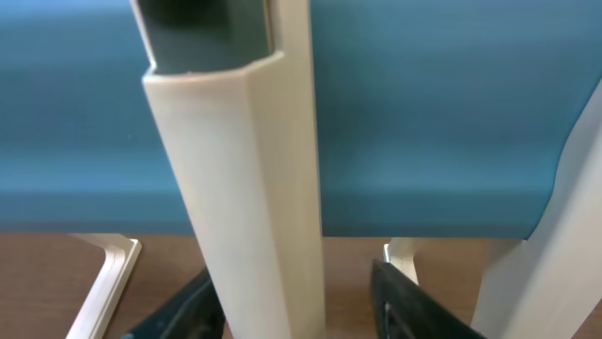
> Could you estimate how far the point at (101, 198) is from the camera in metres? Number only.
0.098
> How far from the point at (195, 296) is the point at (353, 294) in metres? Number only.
0.249
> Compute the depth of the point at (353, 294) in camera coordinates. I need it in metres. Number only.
0.295
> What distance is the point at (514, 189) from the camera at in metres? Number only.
0.082
